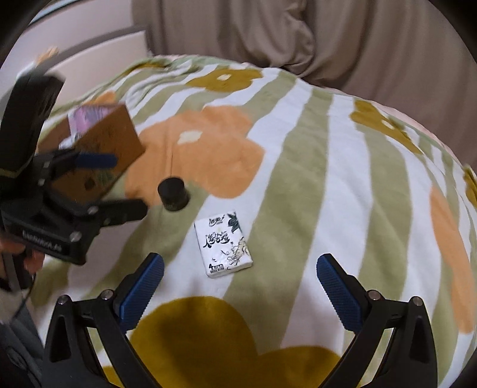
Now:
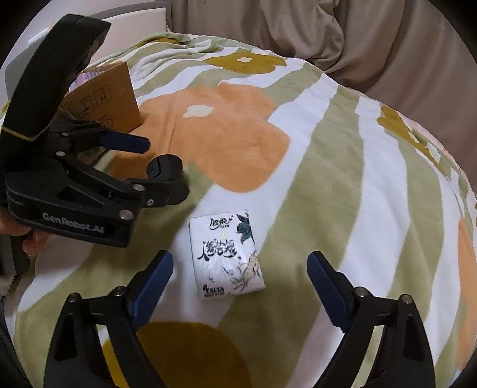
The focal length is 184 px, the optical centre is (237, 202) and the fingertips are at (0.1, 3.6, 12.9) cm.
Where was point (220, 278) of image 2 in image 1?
[220, 258]
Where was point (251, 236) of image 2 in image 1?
[238, 227]
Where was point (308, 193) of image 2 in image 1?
[281, 192]
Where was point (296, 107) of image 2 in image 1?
[271, 119]
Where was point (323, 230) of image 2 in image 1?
[295, 218]
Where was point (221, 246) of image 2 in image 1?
[218, 236]
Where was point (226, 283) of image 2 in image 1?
[224, 261]
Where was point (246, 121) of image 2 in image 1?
[229, 140]
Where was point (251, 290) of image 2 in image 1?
[242, 264]
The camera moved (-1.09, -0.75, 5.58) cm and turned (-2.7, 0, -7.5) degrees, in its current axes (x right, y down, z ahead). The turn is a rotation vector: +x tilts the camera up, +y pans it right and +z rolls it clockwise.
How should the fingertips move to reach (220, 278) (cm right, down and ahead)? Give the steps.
Match in image 1: (220, 258)
Lens distortion: small
Corrected for the turn = (220, 258) rotated by (2.7, 0, 7.5) degrees = (214, 246)
Shift in y = 246 − 278 = -32 px
Pixels from centre = 246 − 202 = 44 px
Depth = (focal length × move down − pixels from centre × move ahead) / shift = (184 × (-0.75) − 44 × 5.58) / (-32) = (-138 − 245.52) / (-32) = -383.52 / (-32) = 12.0 cm
Right of the camera ≈ -1.2 cm
Down from the camera ≈ 5.3 cm
Offset = (right, down, depth) − fingertips = (-1.2, 5.3, 12.0) − (0.1, 3.6, 12.9) = (-1.3, 1.7, -0.9) cm
Between the fingers? maybe
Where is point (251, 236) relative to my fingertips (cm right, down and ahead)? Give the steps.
Match in image 1: (238, 227)
Lens distortion: small
Corrected for the turn = (238, 227) rotated by (2.7, 0, 7.5) degrees = (235, 218)
Shift in y = 218 − 236 = -18 px
Pixels from centre = 218 − 202 = 16 px
Depth = (focal length × move down − pixels from centre × move ahead) / shift = (184 × (-0.75) − 16 × 5.58) / (-18) = (-138 − 89.28) / (-18) = -227.28 / (-18) = 12.6 cm
Right of the camera = (x − centre x) × depth / focal length = (251 − 237) × 12.6 / 184 = 1.0 cm
Down from the camera = (y − centre y) × depth / focal length = (236 − 202) × 12.6 / 184 = 2.3 cm
Offset = (right, down, depth) − fingertips = (1.0, 2.3, 12.6) − (0.1, 3.6, 12.9) = (0.9, -1.3, -0.3) cm
Between the fingers? maybe
